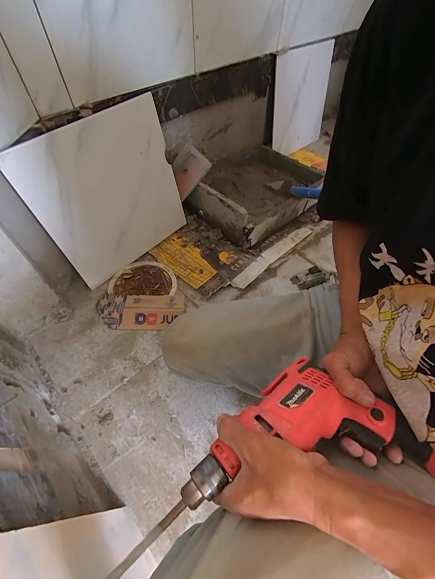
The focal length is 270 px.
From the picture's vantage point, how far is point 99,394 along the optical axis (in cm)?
62.9

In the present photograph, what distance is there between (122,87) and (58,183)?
0.318 meters

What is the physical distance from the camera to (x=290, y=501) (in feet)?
0.742

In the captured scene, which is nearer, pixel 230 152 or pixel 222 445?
pixel 222 445

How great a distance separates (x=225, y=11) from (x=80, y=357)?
1037 mm

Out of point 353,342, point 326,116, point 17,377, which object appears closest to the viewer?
point 353,342

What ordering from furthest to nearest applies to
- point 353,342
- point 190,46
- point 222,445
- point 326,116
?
point 326,116 > point 190,46 > point 353,342 > point 222,445

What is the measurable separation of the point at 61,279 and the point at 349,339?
2.575 ft

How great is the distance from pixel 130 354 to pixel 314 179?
3.008 ft

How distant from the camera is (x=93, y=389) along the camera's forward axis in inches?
24.94

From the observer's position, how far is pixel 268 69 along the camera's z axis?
0.981 m

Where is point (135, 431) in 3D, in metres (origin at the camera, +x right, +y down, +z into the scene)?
(-0.179, 0.310, 0.584)

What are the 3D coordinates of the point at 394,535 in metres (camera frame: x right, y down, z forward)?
(0.131, 0.183, 0.198)

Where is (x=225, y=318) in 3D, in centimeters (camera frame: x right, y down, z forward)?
(1.6, 5.5, 51.5)

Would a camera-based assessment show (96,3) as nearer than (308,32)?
Yes

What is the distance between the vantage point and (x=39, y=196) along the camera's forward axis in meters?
0.626

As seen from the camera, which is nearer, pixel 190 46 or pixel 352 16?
pixel 190 46

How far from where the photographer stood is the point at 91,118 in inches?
23.44

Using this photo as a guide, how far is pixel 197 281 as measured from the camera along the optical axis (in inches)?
32.41

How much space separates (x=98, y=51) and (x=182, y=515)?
98.8 centimetres

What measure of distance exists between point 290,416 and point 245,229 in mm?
644

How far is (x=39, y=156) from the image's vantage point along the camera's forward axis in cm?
57.1

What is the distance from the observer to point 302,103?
1.180 metres
